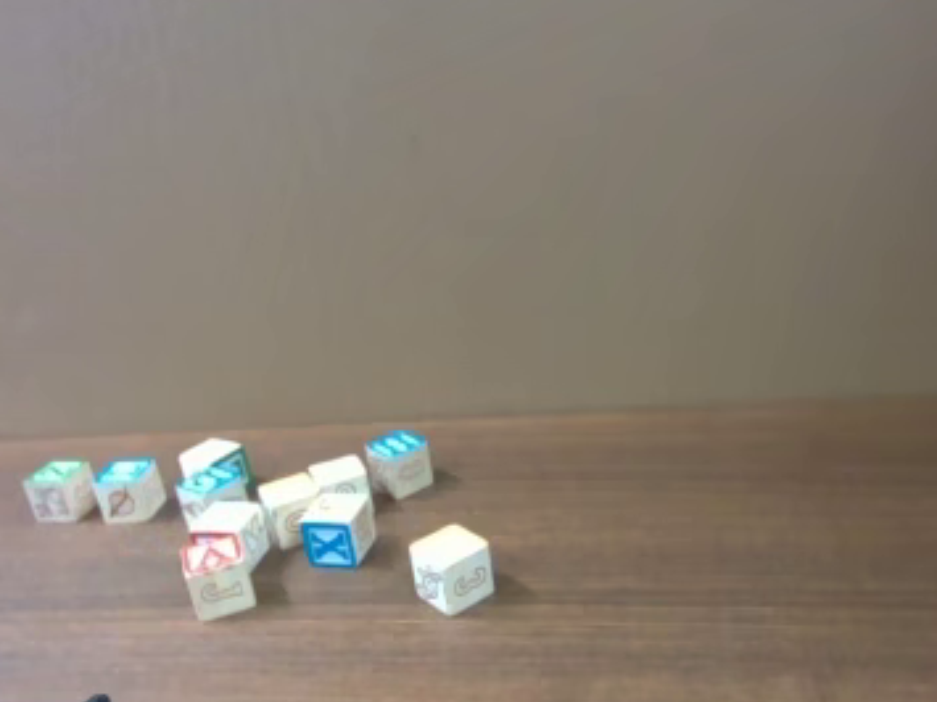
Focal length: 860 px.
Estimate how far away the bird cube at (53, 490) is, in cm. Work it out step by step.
True size ≈ 4.0 cm
Opposite edges: (25, 490), (91, 490)
Size in the image = 91 − 25 = 66 px
Distance = focal length × true size / size in the image = 860 × 4.0 / 66 = 52.1 cm
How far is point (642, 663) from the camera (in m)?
0.38
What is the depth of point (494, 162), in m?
0.56
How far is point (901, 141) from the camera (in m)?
0.53
